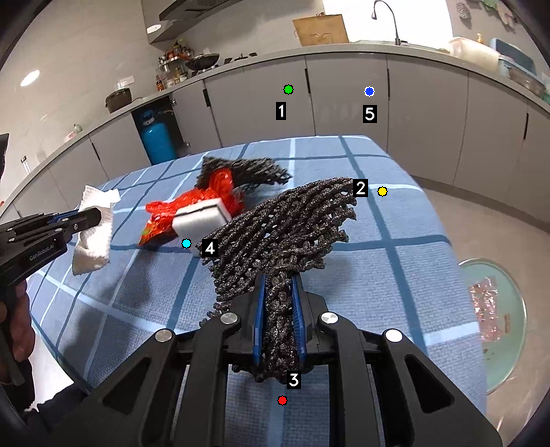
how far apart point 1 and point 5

18.0 inches

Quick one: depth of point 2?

10.2 inches

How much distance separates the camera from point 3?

4.3 inches

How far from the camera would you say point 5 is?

32.6 inches

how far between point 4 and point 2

10.0 inches

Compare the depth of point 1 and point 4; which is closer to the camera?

point 4

